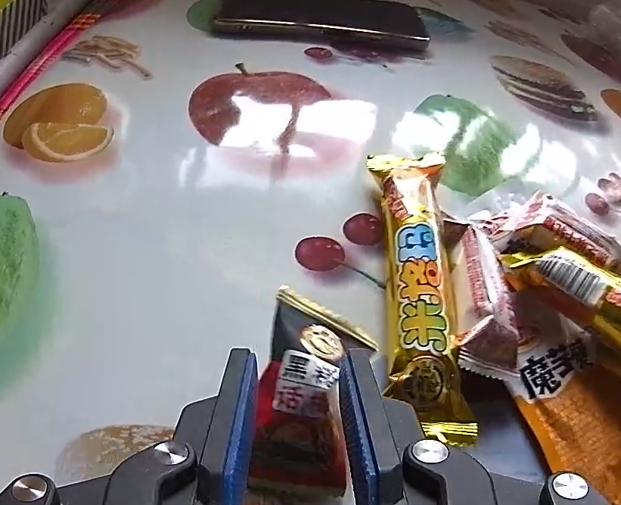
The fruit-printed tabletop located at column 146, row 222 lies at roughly 7.6 inches from the camera.
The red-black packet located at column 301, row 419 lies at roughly 4.9 inches from the camera.
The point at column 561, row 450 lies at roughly 5.7 inches from the camera.
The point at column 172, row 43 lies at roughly 11.5 inches from the camera.
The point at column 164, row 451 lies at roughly 3.1 inches from the camera.
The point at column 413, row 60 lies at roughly 12.2 inches from the camera.
